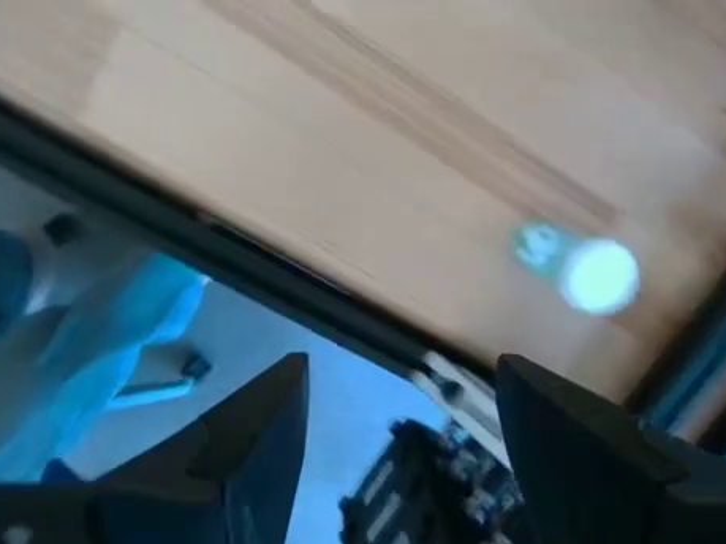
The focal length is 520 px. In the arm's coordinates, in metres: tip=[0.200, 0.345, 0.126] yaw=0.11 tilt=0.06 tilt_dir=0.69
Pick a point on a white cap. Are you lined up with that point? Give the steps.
White cap: at (600, 277)
Spot straight below the gripper: (372, 229)
Offset right in the picture ≈ 0.078 m
Offset up in the picture ≈ -0.004 m
Picture right, in the arm's axes = (cos(yaw), sin(yaw)) = (cos(0.11), sin(0.11)) = (0.994, 0.110)
Picture up, in the arm's axes = (-sin(yaw), cos(yaw)) = (-0.110, 0.994)
Move = offset right × picture right + offset up × picture up = 0.078 × (0.994, 0.110) + (-0.004) × (-0.110, 0.994) = (0.078, 0.005) m
Goal = tip + move = (0.200, 0.345) + (0.078, 0.005) = (0.278, 0.350) m
Length of the move = √(0.078² + 0.005²) = 0.078 m
Lined up (within 0.02 m)? 0.078 ≥ 0.02, so no
